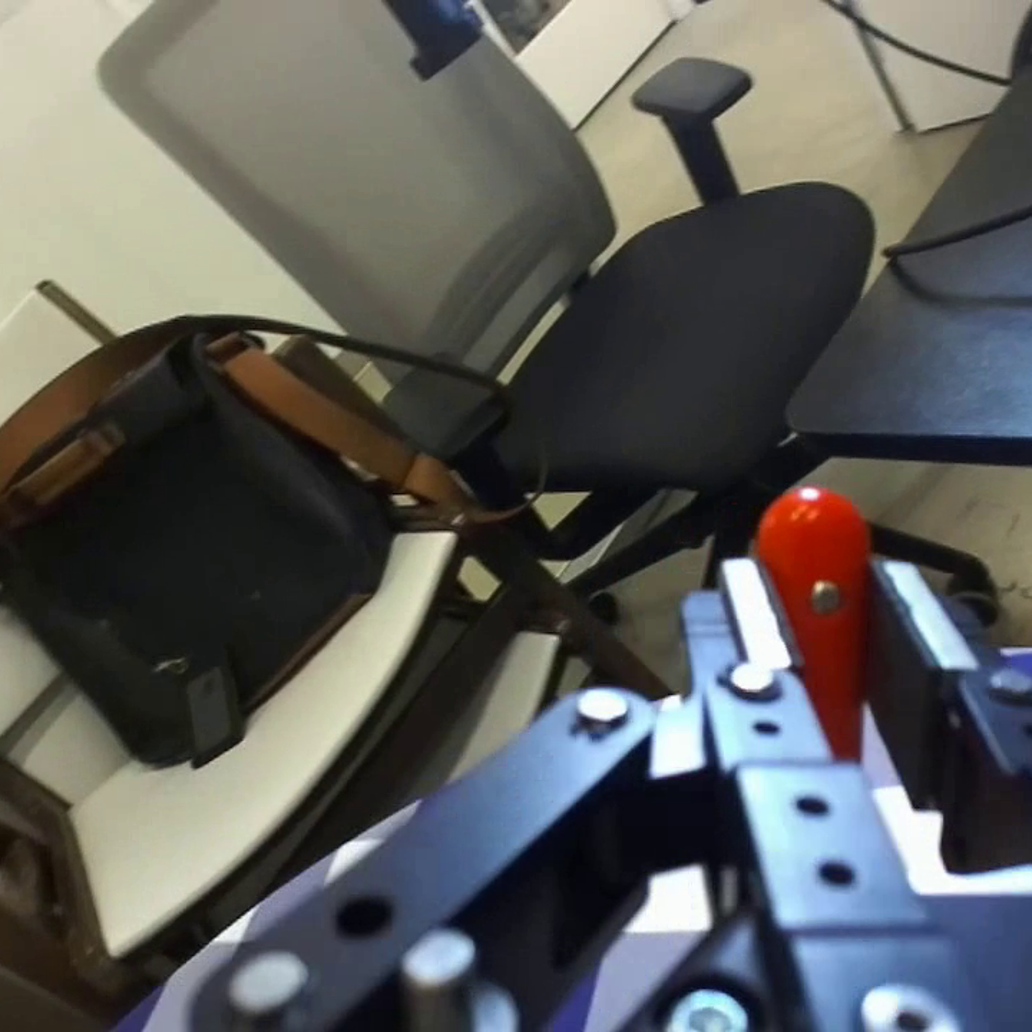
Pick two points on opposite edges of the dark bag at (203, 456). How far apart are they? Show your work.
Physical span ≈ 29.2 cm
Edge pixels: (100, 350), (353, 609)
Apparent span = sqrt((353 - 100)^2 + (609 - 350)^2) = 362 px
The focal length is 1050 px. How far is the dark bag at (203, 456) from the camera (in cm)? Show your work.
Depth = focal length * physical span / apparent span = 1050 * 29.2 / 362 = 84.7 cm
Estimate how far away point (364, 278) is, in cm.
106.4
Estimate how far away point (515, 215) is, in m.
1.186
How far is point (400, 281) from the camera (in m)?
1.091
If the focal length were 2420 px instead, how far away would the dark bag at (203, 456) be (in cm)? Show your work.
Depth = focal length * physical span / apparent span = 2420 * 29.2 / 362 = 195.2 cm
